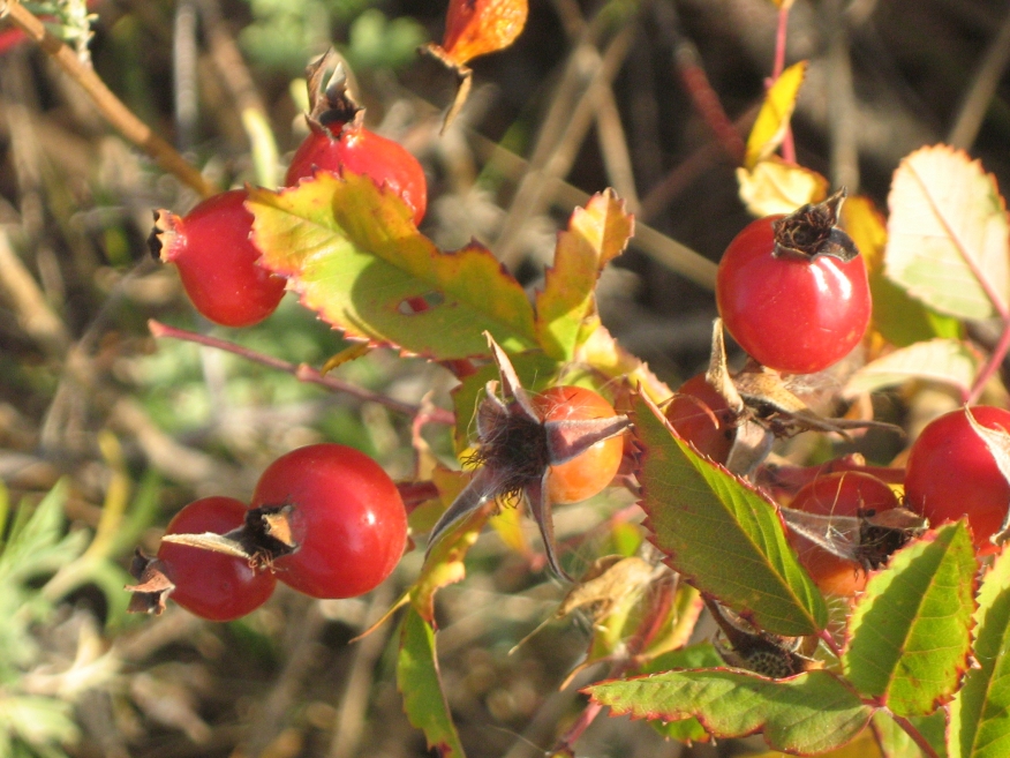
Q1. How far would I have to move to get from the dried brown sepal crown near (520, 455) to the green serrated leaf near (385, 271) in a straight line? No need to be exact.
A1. ~2 cm

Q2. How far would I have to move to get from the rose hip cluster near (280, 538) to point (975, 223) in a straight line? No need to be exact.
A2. ~8 cm

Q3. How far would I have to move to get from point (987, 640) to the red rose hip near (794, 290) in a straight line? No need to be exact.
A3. ~3 cm

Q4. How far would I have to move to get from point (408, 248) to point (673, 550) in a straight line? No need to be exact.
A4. ~3 cm

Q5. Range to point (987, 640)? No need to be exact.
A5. ~10 cm

